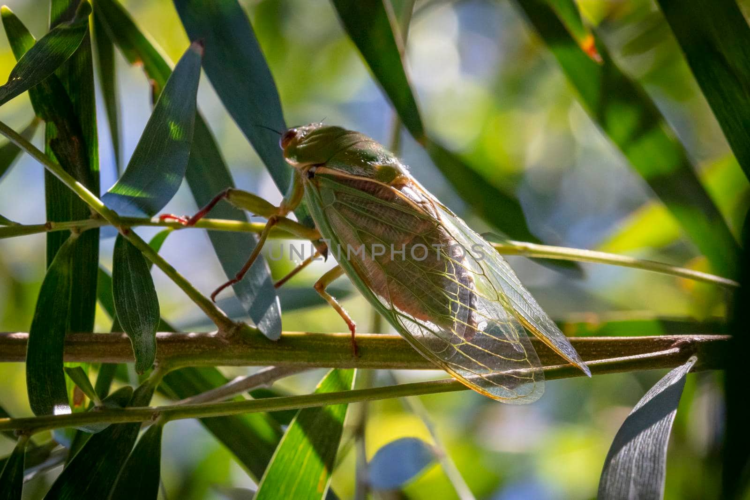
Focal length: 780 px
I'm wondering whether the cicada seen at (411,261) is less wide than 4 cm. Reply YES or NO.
YES.

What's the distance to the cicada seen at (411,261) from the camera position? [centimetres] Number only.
11.6

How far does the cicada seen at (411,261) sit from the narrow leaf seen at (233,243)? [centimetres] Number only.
2.7

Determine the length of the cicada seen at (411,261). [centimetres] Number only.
5.6

